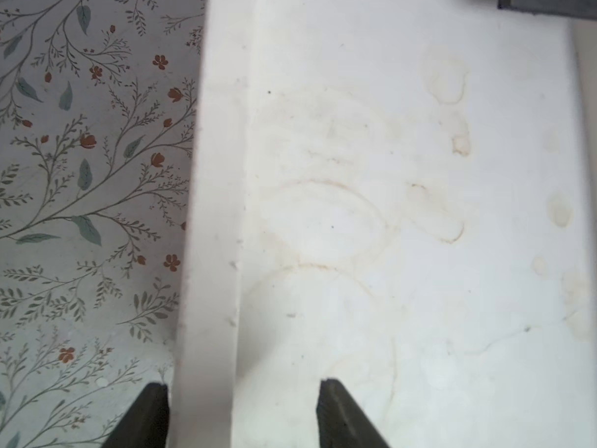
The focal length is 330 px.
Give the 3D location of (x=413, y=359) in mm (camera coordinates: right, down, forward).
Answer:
(39, 44, 124)

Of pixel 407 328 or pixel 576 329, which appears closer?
pixel 407 328

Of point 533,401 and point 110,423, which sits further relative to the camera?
point 110,423

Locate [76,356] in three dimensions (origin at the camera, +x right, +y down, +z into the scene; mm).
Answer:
(-211, 117, 292)

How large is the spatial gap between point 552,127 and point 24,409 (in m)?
0.424

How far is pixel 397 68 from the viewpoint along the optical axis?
0.132m

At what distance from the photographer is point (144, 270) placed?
317 mm

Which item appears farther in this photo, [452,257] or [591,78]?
[591,78]

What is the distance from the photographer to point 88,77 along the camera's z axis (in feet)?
1.037

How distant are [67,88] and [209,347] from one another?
354 mm

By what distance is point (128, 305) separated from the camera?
310 millimetres

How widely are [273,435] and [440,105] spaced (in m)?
0.128

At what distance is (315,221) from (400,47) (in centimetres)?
7.4

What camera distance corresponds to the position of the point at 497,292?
5.39 inches

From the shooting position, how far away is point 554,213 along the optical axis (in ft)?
0.491

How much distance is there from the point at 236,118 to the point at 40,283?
31.1 cm

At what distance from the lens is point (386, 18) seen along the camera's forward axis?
13.3 centimetres

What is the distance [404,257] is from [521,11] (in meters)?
0.104

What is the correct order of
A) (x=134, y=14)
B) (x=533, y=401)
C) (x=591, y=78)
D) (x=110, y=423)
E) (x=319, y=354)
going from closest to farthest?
(x=319, y=354), (x=533, y=401), (x=591, y=78), (x=110, y=423), (x=134, y=14)

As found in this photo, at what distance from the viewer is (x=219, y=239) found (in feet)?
0.287

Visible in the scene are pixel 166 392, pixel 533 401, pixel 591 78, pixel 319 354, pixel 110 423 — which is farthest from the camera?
pixel 110 423

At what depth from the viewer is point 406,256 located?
0.415 ft

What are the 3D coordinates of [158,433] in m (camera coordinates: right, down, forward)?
(-0.036, 0.049, 0.081)
